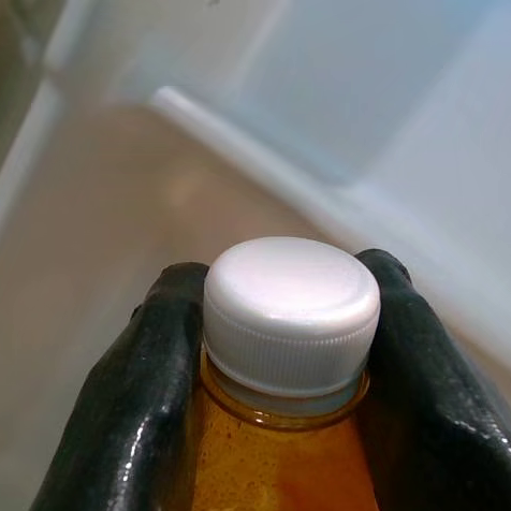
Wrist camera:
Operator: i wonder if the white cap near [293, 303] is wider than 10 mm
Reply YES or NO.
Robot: YES
